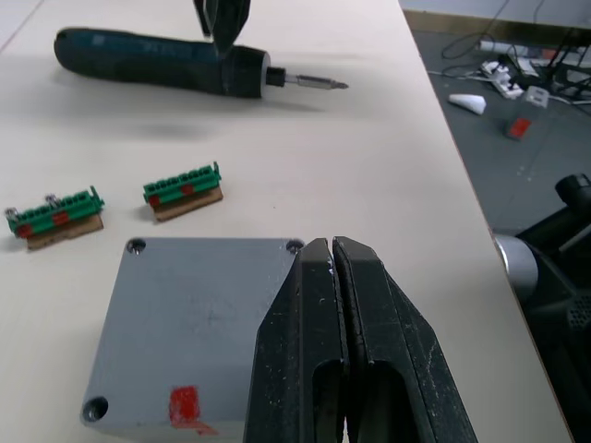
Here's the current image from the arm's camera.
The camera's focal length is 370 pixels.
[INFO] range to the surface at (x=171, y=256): 0.141 m
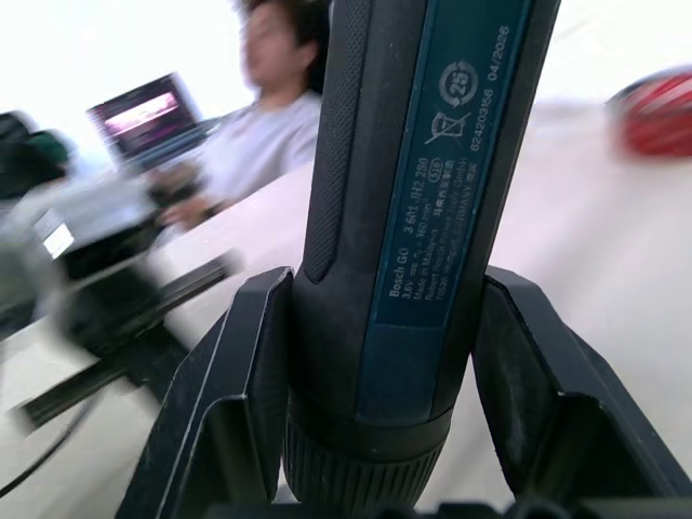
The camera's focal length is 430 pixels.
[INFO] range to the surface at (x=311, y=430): 0.086 m
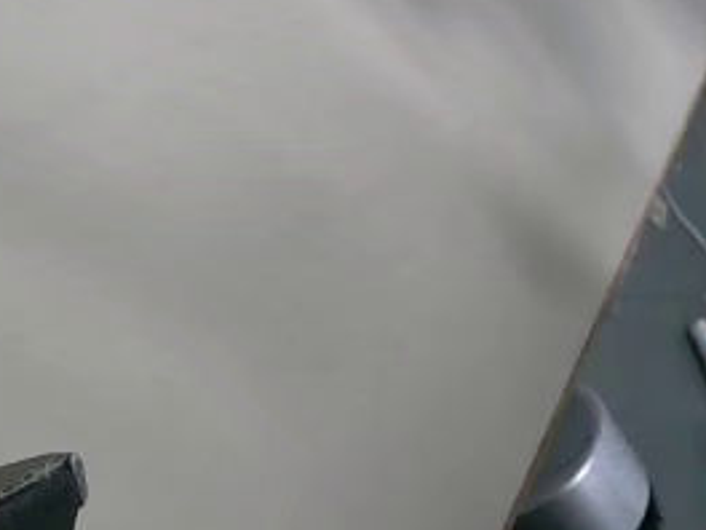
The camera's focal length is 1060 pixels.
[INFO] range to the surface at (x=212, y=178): 0.181 m
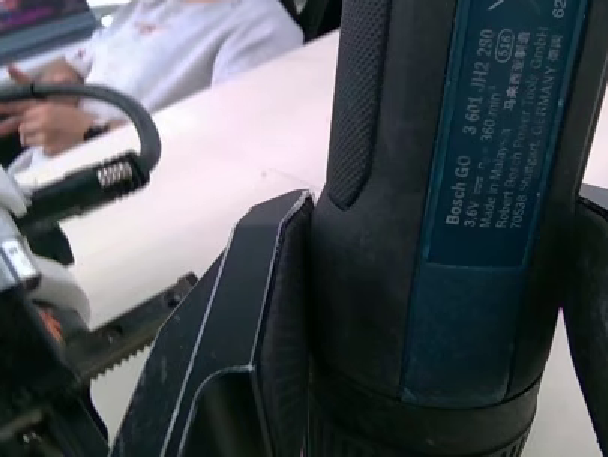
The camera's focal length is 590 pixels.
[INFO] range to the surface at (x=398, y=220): 0.072 m
